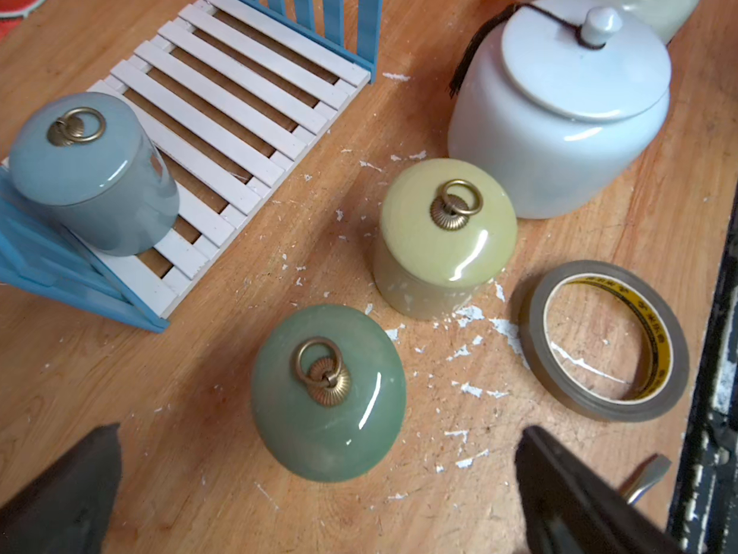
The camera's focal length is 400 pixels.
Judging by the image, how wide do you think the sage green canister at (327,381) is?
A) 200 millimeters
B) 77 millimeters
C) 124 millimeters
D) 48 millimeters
B) 77 millimeters
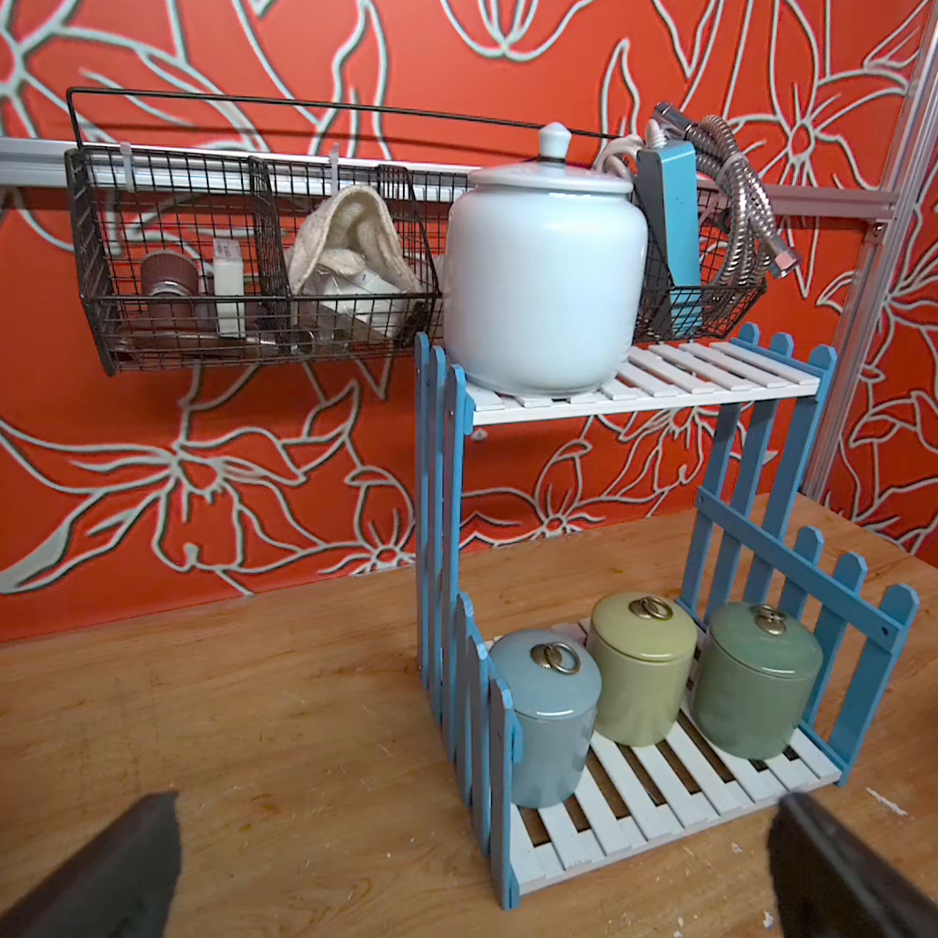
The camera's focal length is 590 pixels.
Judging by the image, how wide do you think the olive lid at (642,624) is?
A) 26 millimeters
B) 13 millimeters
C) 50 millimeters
C) 50 millimeters
